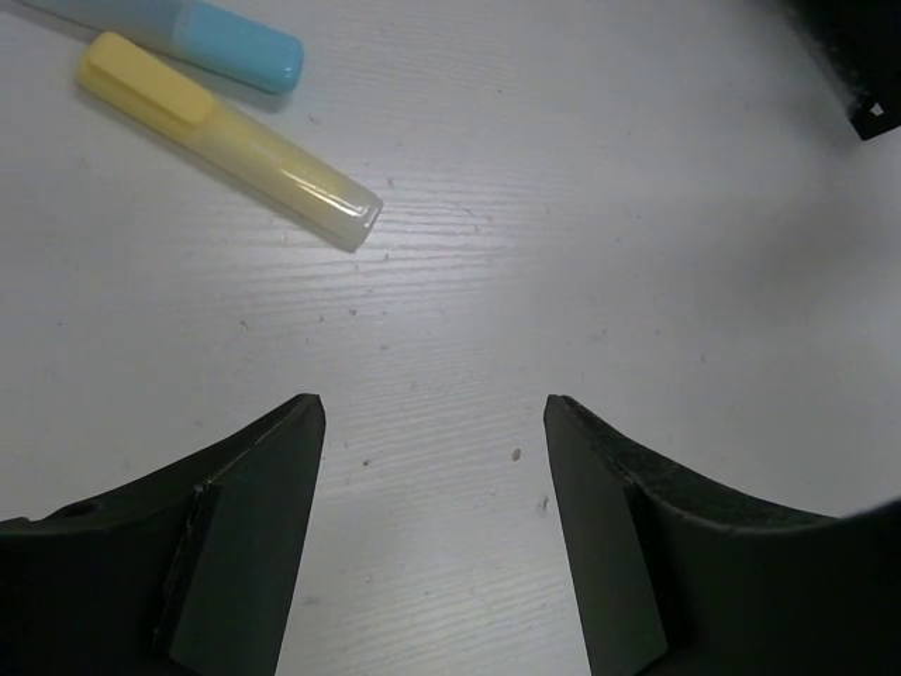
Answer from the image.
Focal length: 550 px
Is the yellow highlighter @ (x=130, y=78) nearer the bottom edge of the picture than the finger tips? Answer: No.
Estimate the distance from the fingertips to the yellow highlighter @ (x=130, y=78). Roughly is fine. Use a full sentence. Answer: The gap between the jaw tips and the yellow highlighter is about 163 mm.
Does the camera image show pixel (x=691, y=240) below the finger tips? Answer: No.
